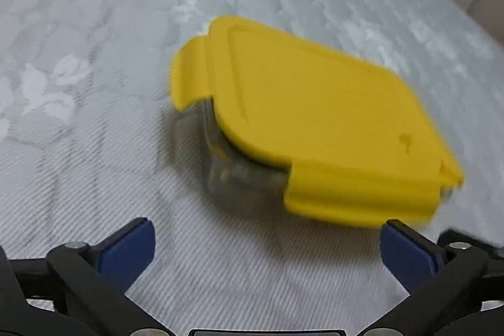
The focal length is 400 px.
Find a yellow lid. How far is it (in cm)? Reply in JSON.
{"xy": [361, 149], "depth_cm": 23.6}
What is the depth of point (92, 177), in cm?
22.0
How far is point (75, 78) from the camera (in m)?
0.272
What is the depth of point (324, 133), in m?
0.232
